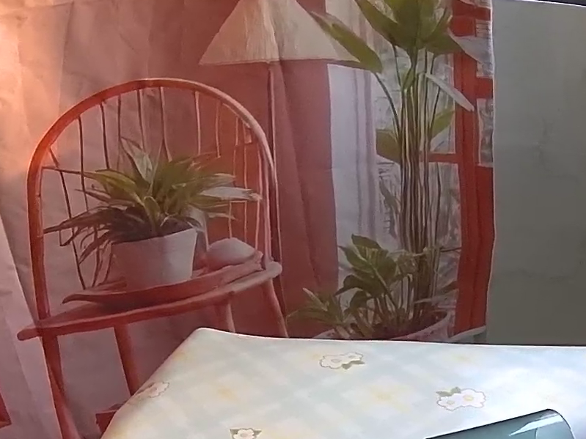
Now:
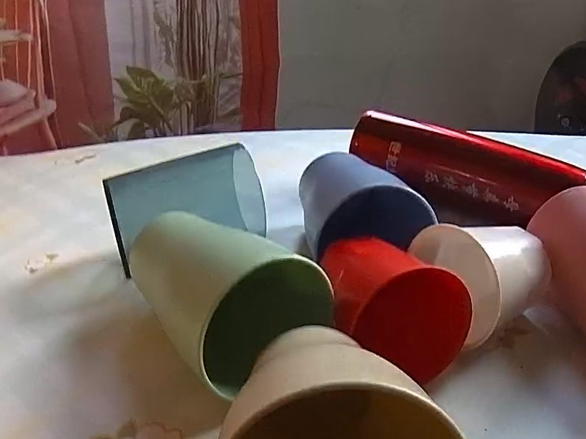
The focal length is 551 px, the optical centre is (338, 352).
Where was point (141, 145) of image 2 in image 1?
[410, 354]
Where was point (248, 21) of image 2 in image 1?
[467, 194]
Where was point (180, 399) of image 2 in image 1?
out of view
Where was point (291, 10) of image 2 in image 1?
[497, 176]
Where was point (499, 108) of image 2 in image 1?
out of view
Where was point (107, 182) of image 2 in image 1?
out of view
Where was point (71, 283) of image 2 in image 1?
out of view
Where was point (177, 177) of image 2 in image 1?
out of view
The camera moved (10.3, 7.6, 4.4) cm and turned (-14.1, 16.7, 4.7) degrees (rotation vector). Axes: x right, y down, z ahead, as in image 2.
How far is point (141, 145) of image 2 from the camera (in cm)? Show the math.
In image 1: (410, 354)
Lens distortion: too large to triangulate
Depth by eye ≈ 51.1 cm
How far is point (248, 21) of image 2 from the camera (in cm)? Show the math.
In image 1: (467, 194)
Lens distortion: too large to triangulate
Depth by eye ≈ 96.7 cm
